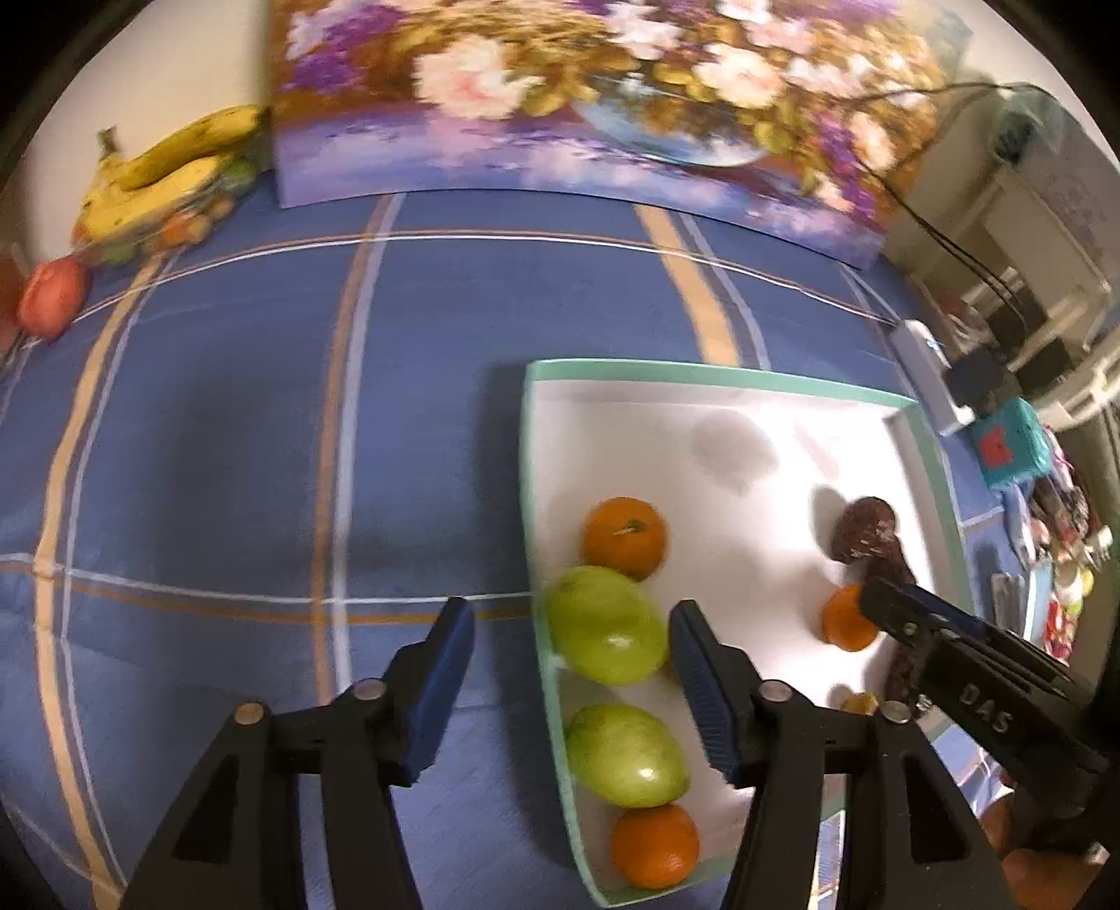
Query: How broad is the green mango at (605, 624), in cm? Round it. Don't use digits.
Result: four centimetres
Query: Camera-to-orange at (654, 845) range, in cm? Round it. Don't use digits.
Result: twelve centimetres
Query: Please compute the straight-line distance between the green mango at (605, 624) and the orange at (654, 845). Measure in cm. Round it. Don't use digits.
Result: nine centimetres
